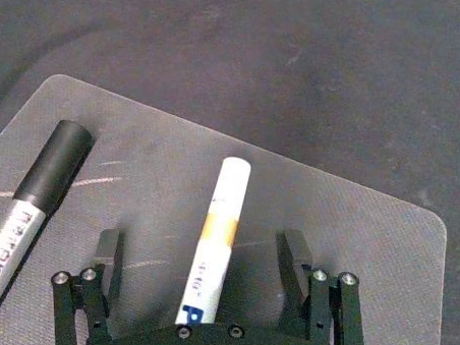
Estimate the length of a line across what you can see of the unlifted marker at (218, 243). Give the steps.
Actual size: about 1.5 cm
Opposite edges: (200, 238), (232, 247)
Size in the image = sqrt((232 - 200)^2 + (247 - 238)^2) = 33 px
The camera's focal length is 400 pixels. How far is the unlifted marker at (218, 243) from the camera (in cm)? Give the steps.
Distance from the camera = focal length * actual size / size in the image = 400 * 1.5 / 33 = 18.2 cm
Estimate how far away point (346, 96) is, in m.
0.234
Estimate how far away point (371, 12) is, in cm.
27.2
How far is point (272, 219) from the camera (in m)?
0.193
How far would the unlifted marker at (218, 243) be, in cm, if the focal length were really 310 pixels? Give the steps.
Distance from the camera = focal length * actual size / size in the image = 310 * 1.5 / 33 = 14.1 cm
